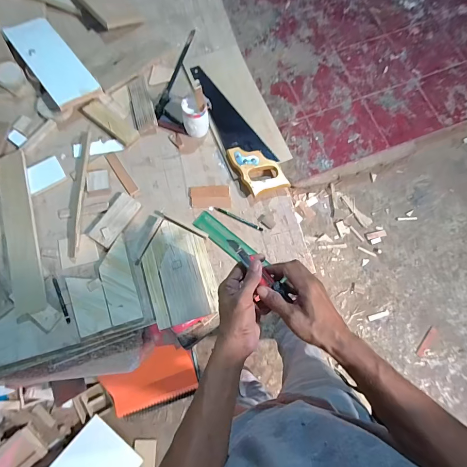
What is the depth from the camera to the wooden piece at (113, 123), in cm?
74.8
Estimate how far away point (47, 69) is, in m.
0.748
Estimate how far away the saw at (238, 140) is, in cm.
75.7
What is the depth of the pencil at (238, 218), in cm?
71.4
